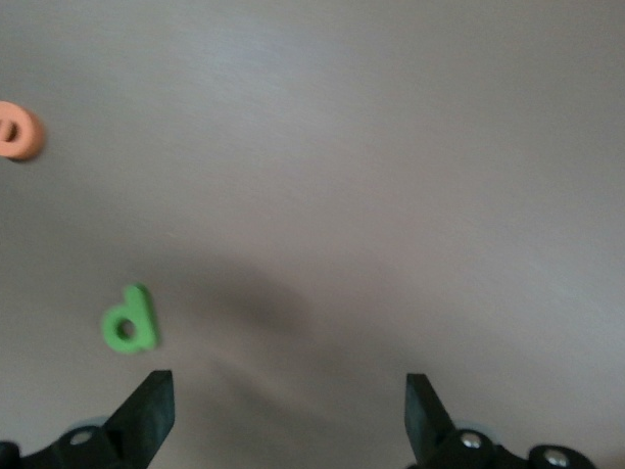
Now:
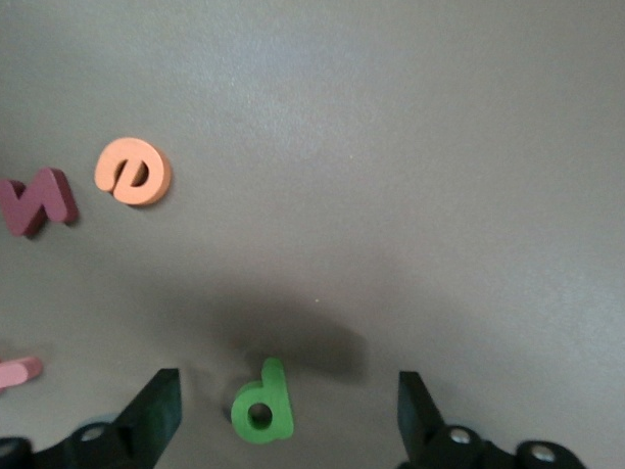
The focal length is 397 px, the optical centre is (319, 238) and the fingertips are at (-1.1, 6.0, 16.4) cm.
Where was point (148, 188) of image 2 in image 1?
[19, 143]
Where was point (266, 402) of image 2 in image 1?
[129, 317]
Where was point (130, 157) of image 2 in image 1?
[2, 118]
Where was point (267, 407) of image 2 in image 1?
[131, 322]
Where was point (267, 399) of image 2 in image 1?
[130, 315]
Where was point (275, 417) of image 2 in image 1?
[136, 329]
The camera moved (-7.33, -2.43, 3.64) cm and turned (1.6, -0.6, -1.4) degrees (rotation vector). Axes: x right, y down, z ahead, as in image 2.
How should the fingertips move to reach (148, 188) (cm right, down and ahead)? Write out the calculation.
In image 1: (19, 143)
Lens distortion: small
Without the rotation = (19, 143) rotated by (-1.6, 0.6, 1.4) degrees = (30, 148)
Disparity in x = 30 - 148 = -118 px
Pixels from centre = 30 - 319 = -289 px
Depth = (focal length * move right - pixels from centre * move ahead) / disparity = (397 * (-7.33) - (-289) * 3.64) / (-118) = (-2910.01 - (-1051.96)) / (-118) = -1858.05 / (-118) = 15.7 cm
Right of the camera = (x - centre x) * depth / focal length = (148 - 319) * 15.7 / 397 = -6.8 cm
Down from the camera = (y - centre y) * depth / focal length = (188 - 238) * 15.7 / 397 = -2.0 cm
From the fingertips = (right, down, depth) - fingertips = (-6.8, -2.0, 15.7) - (-1.1, 6.0, 16.4) = (-5.7, -8.0, -0.7) cm
Is that point where the fingertips would close? no
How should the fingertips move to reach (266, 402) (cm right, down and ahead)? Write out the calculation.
In image 1: (129, 317)
Lens distortion: small
Without the rotation = (129, 317) rotated by (-1.6, 0.6, 1.4) degrees = (131, 324)
Disparity in x = 131 - 266 = -135 px
Pixels from centre = 131 - 319 = -188 px
Depth = (focal length * move right - pixels from centre * move ahead) / disparity = (397 * (-7.33) - (-188) * 3.64) / (-135) = (-2910.01 - (-684.32)) / (-135) = -2225.69 / (-135) = 16.5 cm
Right of the camera = (x - centre x) * depth / focal length = (266 - 319) * 16.5 / 397 = -2.2 cm
Down from the camera = (y - centre y) * depth / focal length = (402 - 238) * 16.5 / 397 = 6.8 cm
From the fingertips = (right, down, depth) - fingertips = (-2.2, 6.8, 16.5) - (-1.1, 6.0, 16.4) = (-1.1, 0.8, 0.1) cm
Is that point where the fingertips would close? yes
